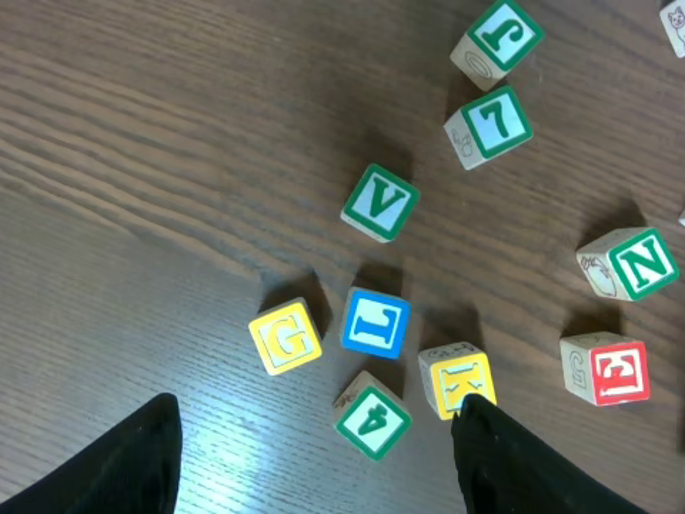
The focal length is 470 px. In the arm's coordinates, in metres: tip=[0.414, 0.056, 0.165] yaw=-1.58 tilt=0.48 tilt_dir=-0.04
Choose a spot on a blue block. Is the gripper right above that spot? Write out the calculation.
Blue block: pixel (376, 321)
Going straight down, the gripper lands at: (307, 330)
Error right in the picture ≈ 0.035 m
Error up in the picture ≈ 0.005 m
Picture right, in the arm's axes = (cos(yaw), sin(yaw)) = (cos(-1.58), sin(-1.58)) = (-0.009, -1.000)
Picture up, in the arm's axes = (-sin(yaw), cos(yaw)) = (1.000, -0.009)
Move = error right * picture right + error up * picture up = 0.035 * (-0.009, -1.000) + 0.005 * (1.000, -0.009) = (0.005, -0.035) m
Target = tip + move = (0.414, 0.056) + (0.005, -0.035) = (0.419, 0.021) m
Length of the move = sqrt(0.005^2 + (-0.035)^2) = 0.035 m
Lined up (within 0.02 m)? 0.035 >= 0.02, so no
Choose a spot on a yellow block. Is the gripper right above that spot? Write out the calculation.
Yellow block: pixel (284, 333)
Going straight down, the gripper lands at: (307, 330)
Error right in the picture ≈ -0.012 m
Error up in the picture ≈ -0.001 m
Picture right, in the arm's axes = (cos(yaw), sin(yaw)) = (cos(-1.58), sin(-1.58)) = (-0.009, -1.000)
Picture up, in the arm's axes = (-sin(yaw), cos(yaw)) = (1.000, -0.009)
Move = error right * picture right + error up * picture up = -0.012 * (-0.009, -1.000) + (-0.001) * (1.000, -0.009) = (-0.001, 0.012) m
Target = tip + move = (0.414, 0.056) + (-0.001, 0.012) = (0.413, 0.068) m
Length of the move = sqrt((-0.001)^2 + 0.012^2) = 0.012 m
Lined up (within 0.02 m)? 0.012 < 0.02, so yes
